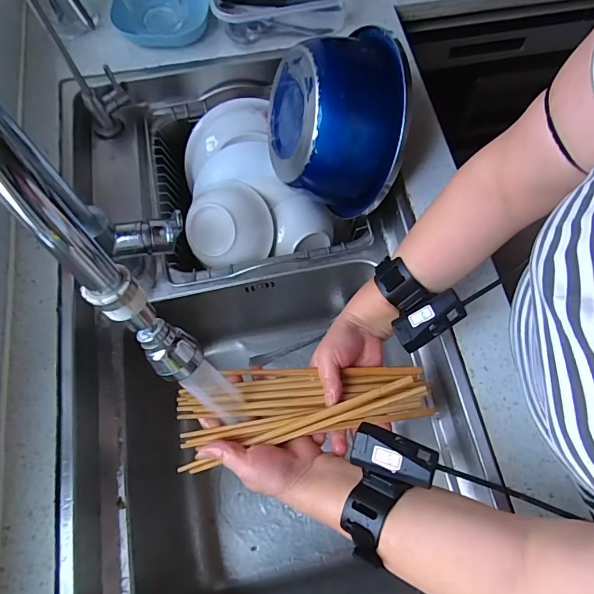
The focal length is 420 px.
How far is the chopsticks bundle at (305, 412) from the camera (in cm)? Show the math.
Endpoints: (177, 412), (429, 398)
Real span ≈ 24.8 cm
Apparent span = sqrt((429 - 177)^2 + (412 - 398)^2) = 252 px
Depth = focal length * real span / apparent span = 420 * 24.8 / 252 = 41.3 cm
